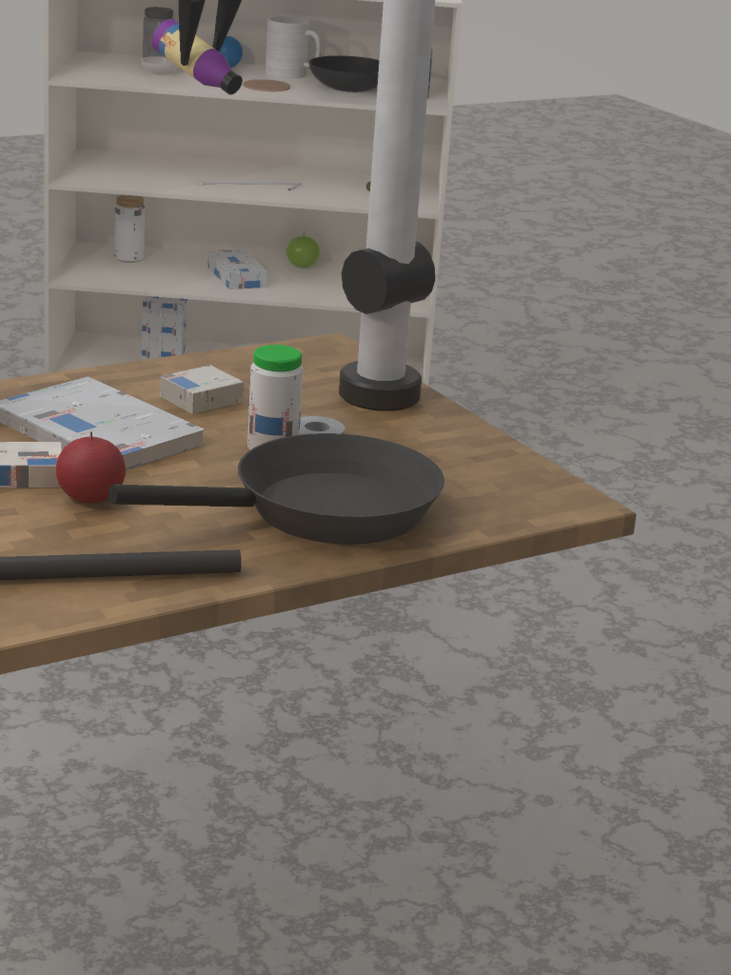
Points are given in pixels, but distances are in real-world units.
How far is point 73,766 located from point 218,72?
116.6 cm

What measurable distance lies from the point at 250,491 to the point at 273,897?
2.967 ft

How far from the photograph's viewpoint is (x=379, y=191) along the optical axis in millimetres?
2395

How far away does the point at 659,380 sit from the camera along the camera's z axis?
4.951 m

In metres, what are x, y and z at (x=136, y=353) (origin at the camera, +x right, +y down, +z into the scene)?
(-0.514, -0.300, 4.224)

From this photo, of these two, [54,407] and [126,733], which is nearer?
[54,407]

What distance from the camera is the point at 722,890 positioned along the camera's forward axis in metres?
2.884

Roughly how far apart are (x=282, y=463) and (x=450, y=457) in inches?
9.13

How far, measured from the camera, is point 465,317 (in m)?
5.314

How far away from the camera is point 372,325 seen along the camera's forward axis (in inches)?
97.00

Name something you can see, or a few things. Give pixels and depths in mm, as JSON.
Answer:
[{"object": "jar", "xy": [274, 394], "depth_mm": 2275}, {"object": "bottle", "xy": [199, 58], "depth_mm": 2601}]

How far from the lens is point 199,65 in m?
2.601

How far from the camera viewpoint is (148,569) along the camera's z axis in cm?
199.0

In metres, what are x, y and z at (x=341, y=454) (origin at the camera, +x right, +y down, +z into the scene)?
(-0.029, -0.040, 2.282)

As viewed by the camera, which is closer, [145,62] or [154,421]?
[154,421]

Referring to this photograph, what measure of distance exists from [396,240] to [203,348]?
6.294 ft

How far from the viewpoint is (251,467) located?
220.8cm

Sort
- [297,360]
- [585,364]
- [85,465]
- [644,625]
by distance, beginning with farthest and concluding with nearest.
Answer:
[585,364], [644,625], [297,360], [85,465]
